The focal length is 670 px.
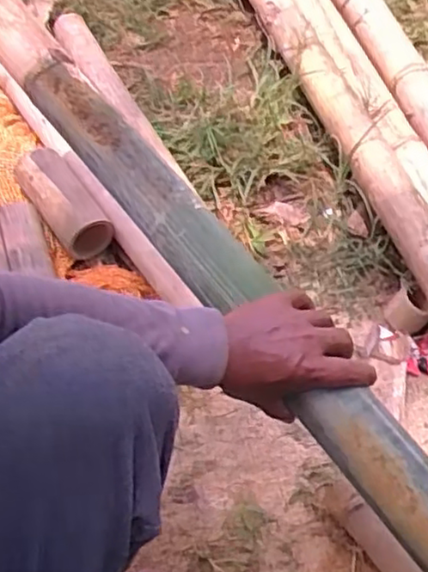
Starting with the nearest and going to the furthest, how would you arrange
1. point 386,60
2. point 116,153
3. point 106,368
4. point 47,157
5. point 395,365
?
point 106,368 → point 116,153 → point 395,365 → point 47,157 → point 386,60

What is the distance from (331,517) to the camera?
0.759 meters

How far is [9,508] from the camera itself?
1.266ft

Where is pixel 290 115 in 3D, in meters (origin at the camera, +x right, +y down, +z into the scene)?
(0.128, -0.284, 1.142)

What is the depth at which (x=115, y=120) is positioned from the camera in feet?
2.383

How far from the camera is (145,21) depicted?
132.4 cm

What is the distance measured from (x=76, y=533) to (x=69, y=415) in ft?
0.231

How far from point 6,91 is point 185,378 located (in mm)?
796

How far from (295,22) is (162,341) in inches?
31.13

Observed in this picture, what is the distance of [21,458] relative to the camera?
1.272 feet

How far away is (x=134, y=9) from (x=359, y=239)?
67.2cm

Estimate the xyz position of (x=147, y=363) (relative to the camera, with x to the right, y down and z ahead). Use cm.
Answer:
(-4.1, 4.8, 41.3)

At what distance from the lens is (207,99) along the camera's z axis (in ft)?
3.886

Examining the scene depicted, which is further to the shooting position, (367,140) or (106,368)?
(367,140)

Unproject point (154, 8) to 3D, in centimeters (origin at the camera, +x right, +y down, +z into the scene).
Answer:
(-11.5, -53.5, 133.0)

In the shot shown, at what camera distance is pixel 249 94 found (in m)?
1.195

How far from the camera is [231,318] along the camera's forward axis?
0.603 meters

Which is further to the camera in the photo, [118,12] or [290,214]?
[118,12]

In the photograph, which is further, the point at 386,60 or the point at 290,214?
the point at 386,60

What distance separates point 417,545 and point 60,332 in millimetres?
359

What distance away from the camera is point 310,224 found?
1.050 metres

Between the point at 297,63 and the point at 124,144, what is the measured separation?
0.538m

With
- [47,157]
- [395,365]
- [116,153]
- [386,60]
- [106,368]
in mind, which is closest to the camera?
[106,368]
